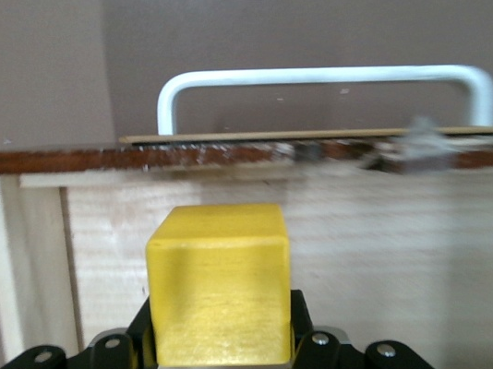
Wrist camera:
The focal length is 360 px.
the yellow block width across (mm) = 47
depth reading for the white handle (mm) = 170
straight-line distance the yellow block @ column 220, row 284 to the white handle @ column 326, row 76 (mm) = 109
